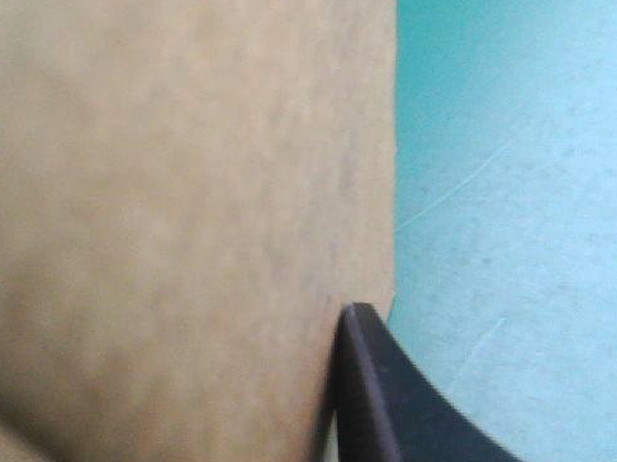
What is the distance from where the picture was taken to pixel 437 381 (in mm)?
187

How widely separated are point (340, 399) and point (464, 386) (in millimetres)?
86

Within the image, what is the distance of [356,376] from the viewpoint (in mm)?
95

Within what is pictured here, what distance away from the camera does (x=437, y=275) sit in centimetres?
20.0

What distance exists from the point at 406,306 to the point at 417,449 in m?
0.124

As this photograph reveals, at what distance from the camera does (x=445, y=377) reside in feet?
0.613

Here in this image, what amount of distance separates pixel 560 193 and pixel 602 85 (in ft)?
0.147

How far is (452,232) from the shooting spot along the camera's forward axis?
0.671 feet

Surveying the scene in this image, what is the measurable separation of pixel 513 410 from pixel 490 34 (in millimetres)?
135

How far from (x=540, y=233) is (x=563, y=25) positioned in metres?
0.084

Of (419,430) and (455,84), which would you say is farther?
(455,84)

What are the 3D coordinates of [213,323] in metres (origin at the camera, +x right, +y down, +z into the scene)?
(-0.011, 0.010, 0.070)

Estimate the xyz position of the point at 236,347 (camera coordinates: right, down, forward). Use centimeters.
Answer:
(-0.9, 1.4, 7.6)

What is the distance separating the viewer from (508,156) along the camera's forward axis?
8.33 inches

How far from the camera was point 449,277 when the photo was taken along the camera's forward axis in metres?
0.198

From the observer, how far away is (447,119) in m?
0.222

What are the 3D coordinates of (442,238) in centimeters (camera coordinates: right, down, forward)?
(4.3, 0.2, 20.4)

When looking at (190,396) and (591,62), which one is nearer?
(190,396)

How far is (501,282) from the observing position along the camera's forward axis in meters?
0.195

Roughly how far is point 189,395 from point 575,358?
14.5 centimetres
